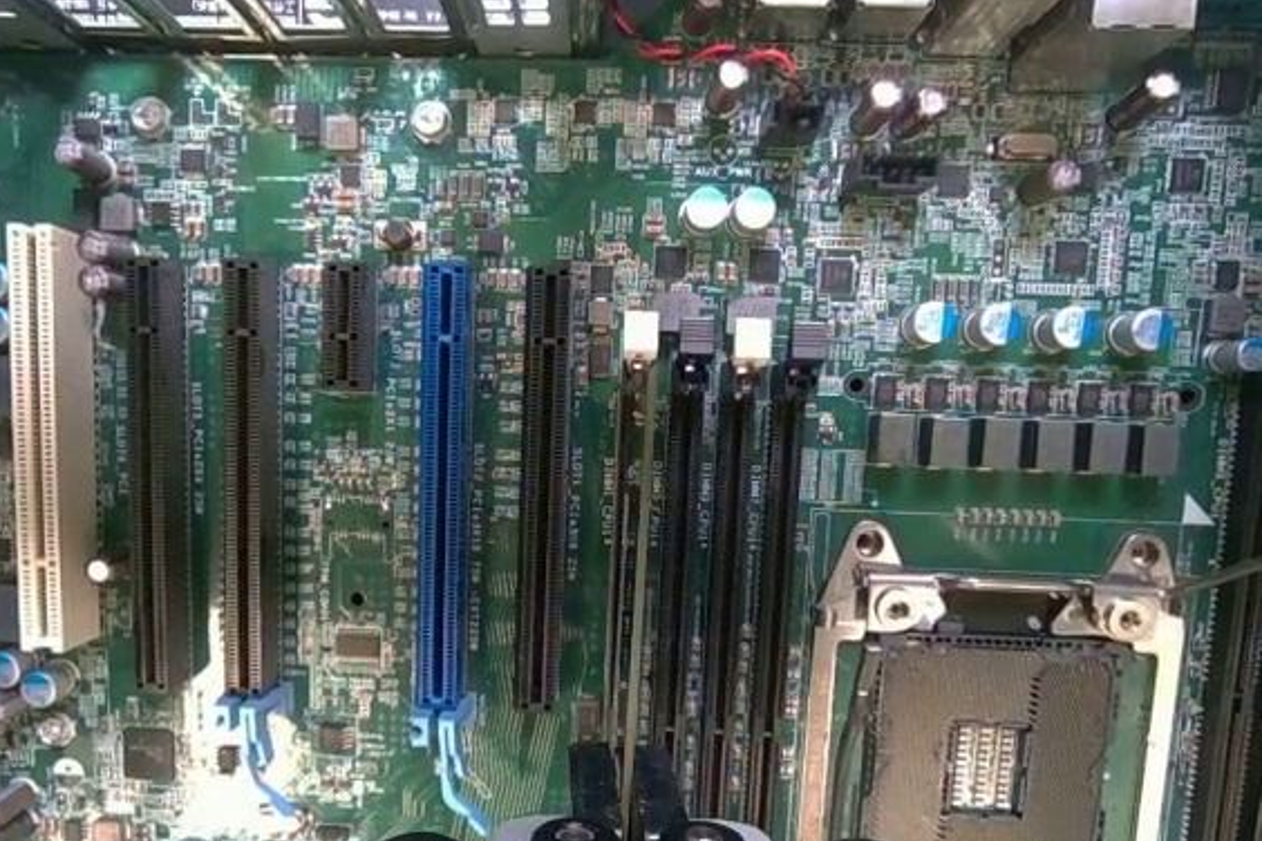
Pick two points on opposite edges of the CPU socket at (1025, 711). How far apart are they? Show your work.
Physical span ≈ 7.7 cm
Endpoints: (810, 687), (1172, 729)
Apparent span = √((1172 − 810)² + (729 − 687)²) = 364 px
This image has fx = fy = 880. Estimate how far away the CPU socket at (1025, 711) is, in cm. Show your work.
Depth = focal length × physical span ÷ apparent span = 880 × 7.7 ÷ 364 = 18.6 cm
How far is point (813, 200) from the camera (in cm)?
17.4
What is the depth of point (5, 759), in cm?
19.6
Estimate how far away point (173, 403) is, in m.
0.18
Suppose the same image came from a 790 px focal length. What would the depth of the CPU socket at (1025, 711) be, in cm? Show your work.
Depth = focal length × physical span ÷ apparent span = 790 × 7.7 ÷ 364 = 16.7 cm
